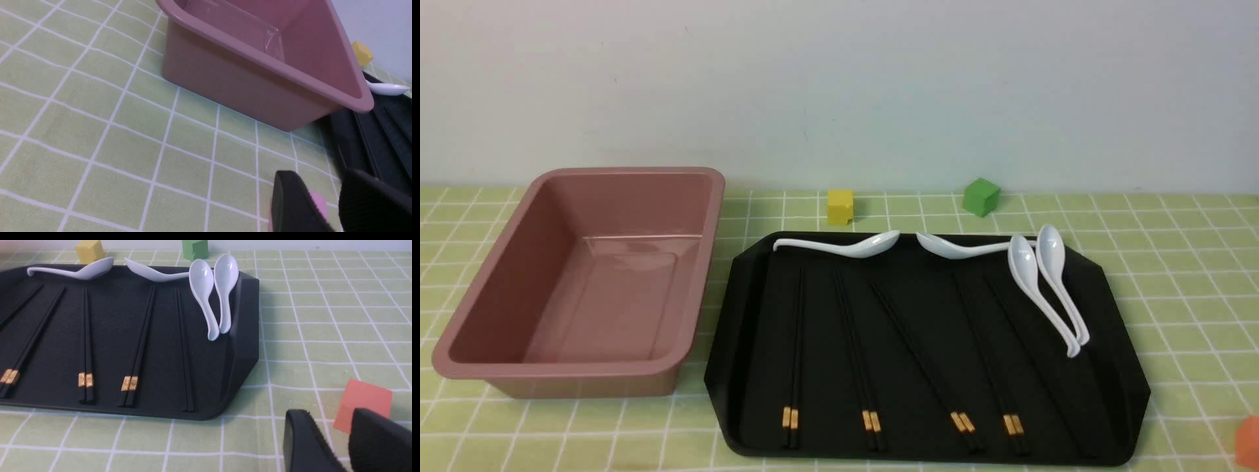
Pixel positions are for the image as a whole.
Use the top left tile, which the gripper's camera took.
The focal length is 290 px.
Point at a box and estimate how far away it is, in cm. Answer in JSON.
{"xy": [242, 81], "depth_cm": 28.1}
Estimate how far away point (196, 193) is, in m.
0.234
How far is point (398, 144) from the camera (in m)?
0.423
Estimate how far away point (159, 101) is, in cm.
27.8
